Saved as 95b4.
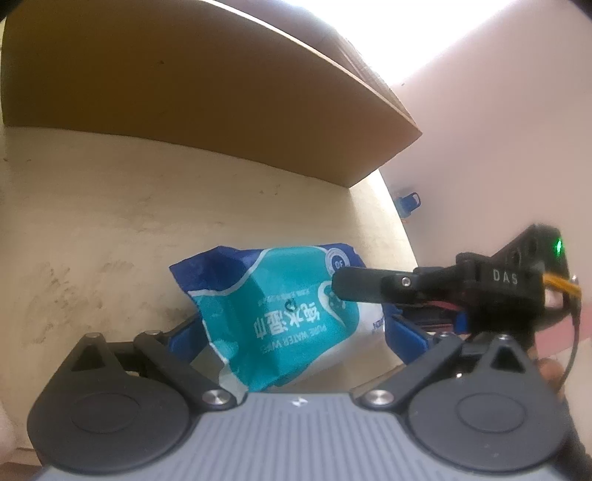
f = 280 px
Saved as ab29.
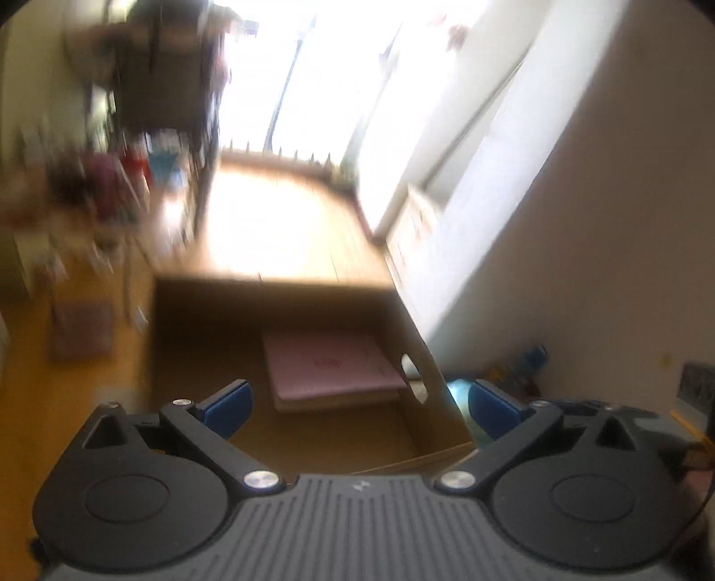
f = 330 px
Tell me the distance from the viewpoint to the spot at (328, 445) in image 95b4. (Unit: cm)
5

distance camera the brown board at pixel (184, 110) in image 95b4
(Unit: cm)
17

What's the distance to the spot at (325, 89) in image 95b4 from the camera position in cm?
19

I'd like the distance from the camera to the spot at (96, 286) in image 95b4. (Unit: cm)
12

